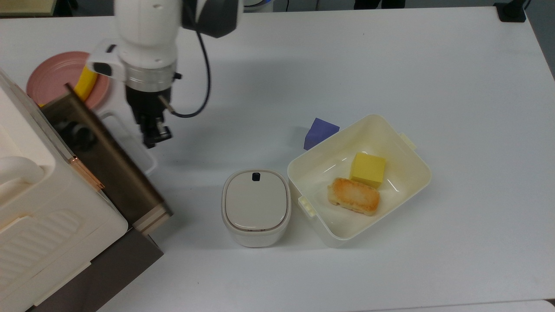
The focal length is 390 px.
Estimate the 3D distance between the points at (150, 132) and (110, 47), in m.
0.177
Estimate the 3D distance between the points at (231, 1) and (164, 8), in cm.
11.6
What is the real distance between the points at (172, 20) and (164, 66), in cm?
7.6
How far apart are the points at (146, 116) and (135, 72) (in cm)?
11.9
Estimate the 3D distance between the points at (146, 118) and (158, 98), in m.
0.063
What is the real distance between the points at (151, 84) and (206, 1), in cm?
14.8
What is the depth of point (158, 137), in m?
0.666
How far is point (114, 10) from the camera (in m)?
0.511
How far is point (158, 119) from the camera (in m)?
0.665
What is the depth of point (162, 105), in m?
0.644
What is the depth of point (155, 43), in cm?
53.1
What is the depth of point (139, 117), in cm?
69.5
